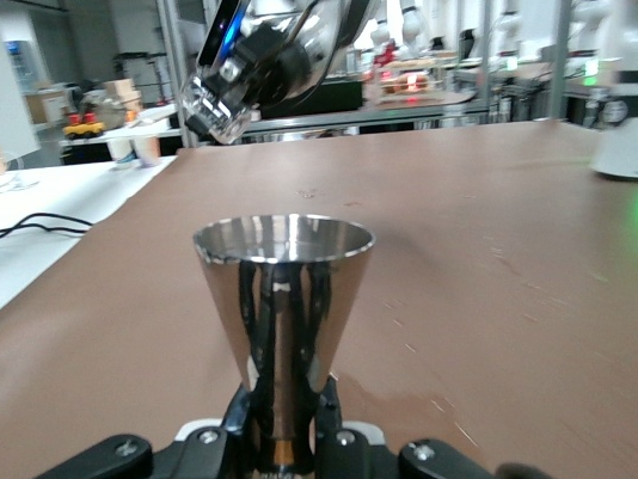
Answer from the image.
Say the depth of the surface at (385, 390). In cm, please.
Around 38 centimeters

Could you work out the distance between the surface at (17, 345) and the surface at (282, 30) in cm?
Around 43 centimeters

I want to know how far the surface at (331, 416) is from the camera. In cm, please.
Around 13 centimeters

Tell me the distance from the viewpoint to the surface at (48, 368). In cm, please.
Around 44 centimeters

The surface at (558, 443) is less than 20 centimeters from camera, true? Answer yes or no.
No

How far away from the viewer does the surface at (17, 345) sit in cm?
Around 48 centimeters

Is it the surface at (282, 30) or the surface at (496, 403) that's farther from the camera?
The surface at (282, 30)

